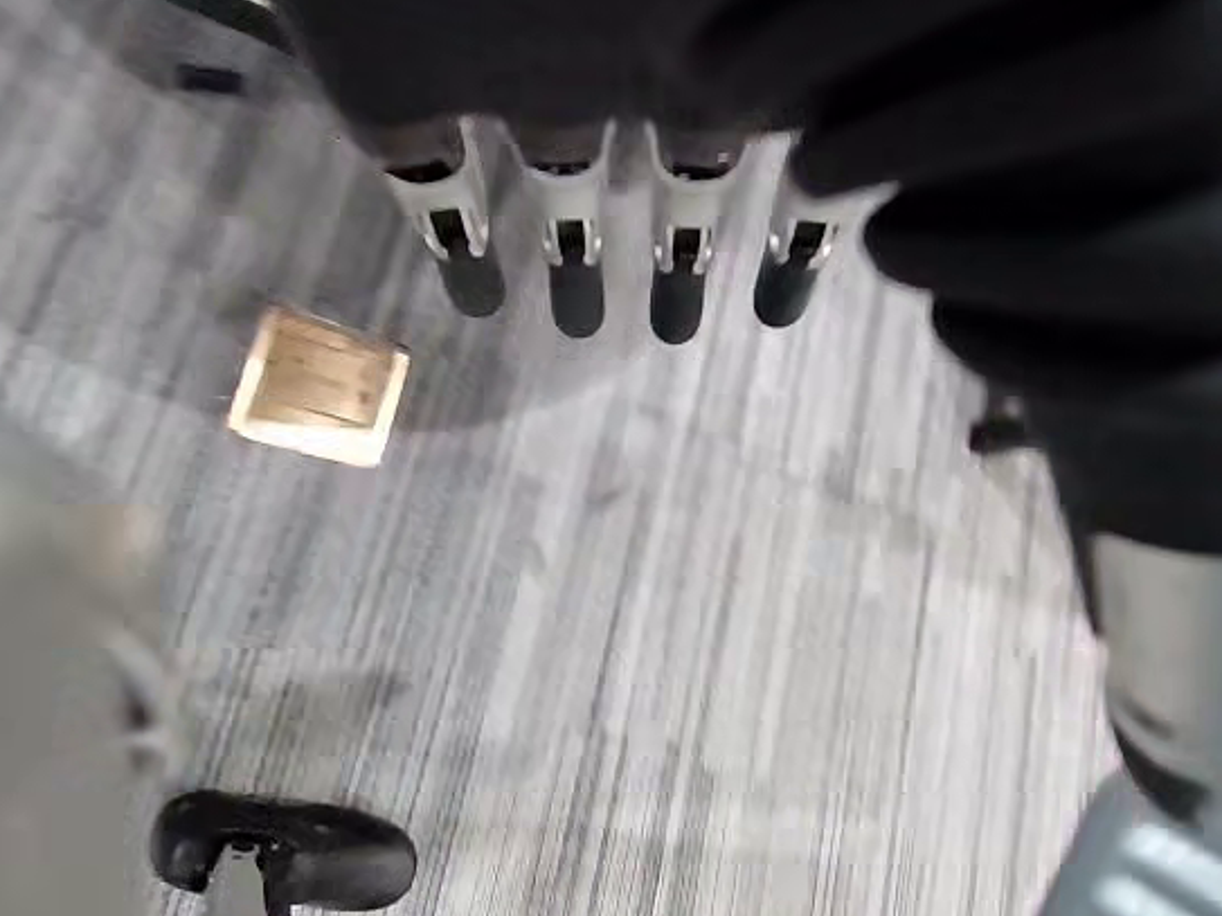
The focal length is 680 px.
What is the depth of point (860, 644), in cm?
79.7
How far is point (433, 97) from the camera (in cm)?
7.6
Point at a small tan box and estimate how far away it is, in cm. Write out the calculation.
Location: (318, 385)
Edges: (300, 453), (338, 326)
Apparent size = sqrt((338 - 300)^2 + (453 - 326)^2) = 133 px
Actual size: about 11.6 cm
Depth = focal length * actual size / apparent size = 680 * 11.6 / 133 = 59.3 cm
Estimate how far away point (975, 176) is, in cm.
6.0
